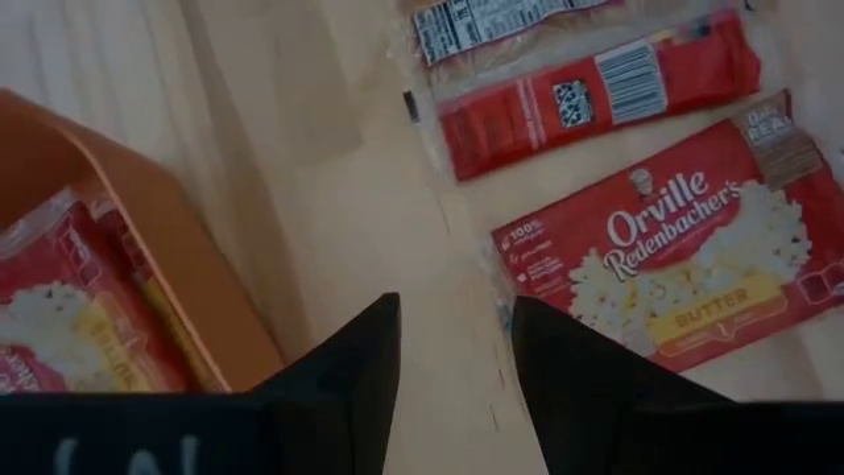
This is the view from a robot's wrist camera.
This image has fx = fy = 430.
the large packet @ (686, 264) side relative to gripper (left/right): Right.
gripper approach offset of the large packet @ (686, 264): 10 centimetres.
